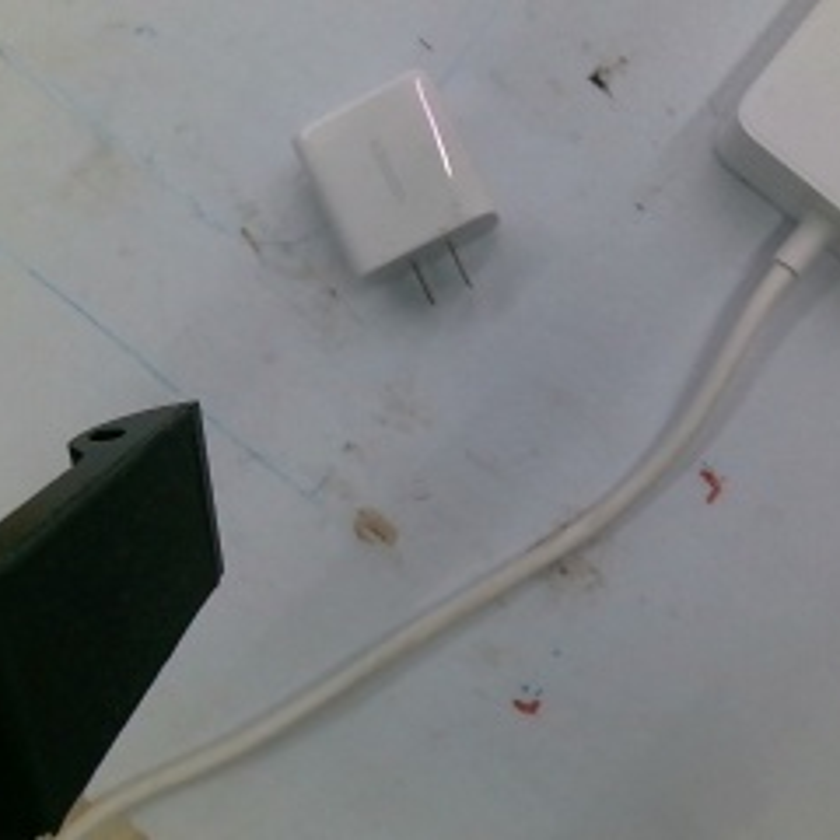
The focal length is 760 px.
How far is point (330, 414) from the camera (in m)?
0.257
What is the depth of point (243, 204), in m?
0.255
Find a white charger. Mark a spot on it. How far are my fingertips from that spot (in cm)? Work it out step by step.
Where the fingertips would meet: at (572, 470), depth ≈ 11.4 cm
White charger: at (400, 187), depth ≈ 22.5 cm
Forward = object depth - fingertip depth = 22.5 - 11.4 = 11.1 cm
Right of the fingertips ≈ -4.1 cm
Down from the fingertips ≈ -7.6 cm
Total distance = √(forward² + right² + down²) = √(11.1² + (-4.1)² + (-7.6)²) = 14.1 cm
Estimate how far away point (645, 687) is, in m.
0.255
